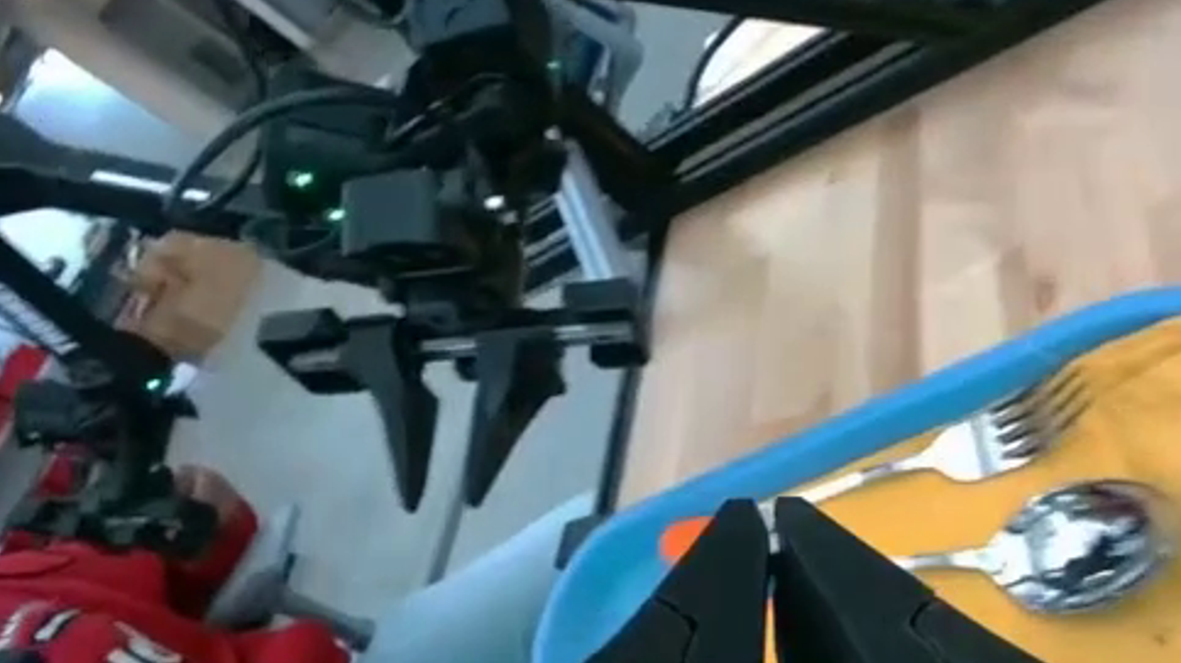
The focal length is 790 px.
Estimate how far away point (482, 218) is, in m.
0.337
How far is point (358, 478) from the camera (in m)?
2.823
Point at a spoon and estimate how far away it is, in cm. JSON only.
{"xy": [1079, 549], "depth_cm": 23.5}
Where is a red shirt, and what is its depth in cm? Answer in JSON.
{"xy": [69, 600], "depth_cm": 89.9}
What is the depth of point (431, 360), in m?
0.377
